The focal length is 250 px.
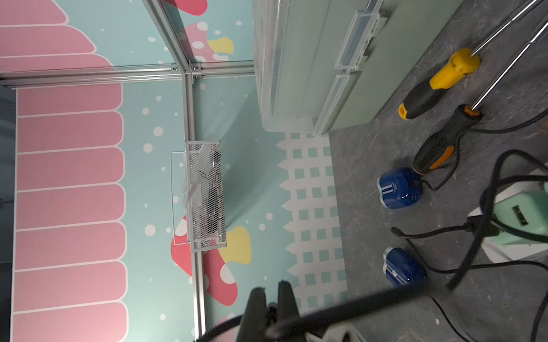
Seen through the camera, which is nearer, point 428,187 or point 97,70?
point 428,187

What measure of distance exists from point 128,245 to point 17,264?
306 mm

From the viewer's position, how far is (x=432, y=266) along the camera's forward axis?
357 mm

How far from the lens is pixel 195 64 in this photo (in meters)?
0.759

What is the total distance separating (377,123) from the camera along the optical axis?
18.38 inches

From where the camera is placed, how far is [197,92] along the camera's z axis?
0.780 metres

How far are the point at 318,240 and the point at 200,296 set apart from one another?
381mm

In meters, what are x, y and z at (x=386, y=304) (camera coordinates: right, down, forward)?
(0.029, 0.032, 0.065)

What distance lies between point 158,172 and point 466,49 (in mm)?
748

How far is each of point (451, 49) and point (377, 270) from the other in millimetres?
394

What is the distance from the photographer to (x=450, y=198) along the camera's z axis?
1.030 feet

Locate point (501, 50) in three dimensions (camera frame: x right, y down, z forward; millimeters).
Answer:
(219, -108, 240)

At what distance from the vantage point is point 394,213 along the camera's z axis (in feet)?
1.430

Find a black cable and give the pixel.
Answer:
(360, 304)

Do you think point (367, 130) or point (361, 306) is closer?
point (361, 306)

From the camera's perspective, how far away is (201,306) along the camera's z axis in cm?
69.7

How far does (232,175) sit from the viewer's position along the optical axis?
0.765 meters

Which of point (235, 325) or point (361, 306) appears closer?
point (361, 306)
